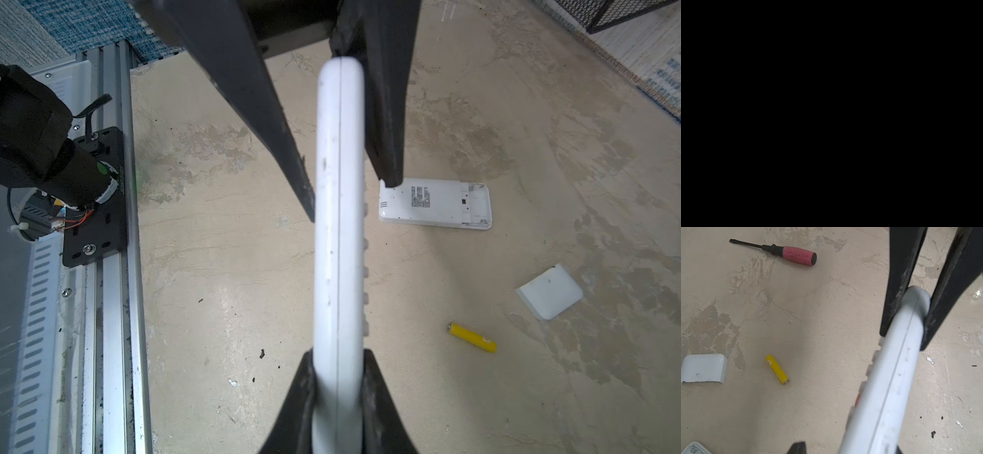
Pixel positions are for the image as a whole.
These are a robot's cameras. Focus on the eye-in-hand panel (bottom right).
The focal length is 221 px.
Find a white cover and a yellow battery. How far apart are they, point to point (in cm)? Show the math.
White cover: at (702, 369), depth ~ 28.4 cm
Yellow battery: at (777, 370), depth ~ 28.9 cm
Offset in the image plane ~ 9.5 cm
Depth offset = 28.9 - 28.4 = 0.5 cm
Total distance = sqrt(offset in the image plane**2 + depth offset**2) = sqrt(9.5**2 + 0.5**2) = 9.5 cm
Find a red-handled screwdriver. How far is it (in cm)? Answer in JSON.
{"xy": [779, 251], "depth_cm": 37.3}
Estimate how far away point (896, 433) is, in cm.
7.1
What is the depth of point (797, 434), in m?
0.265
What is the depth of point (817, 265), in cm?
37.8
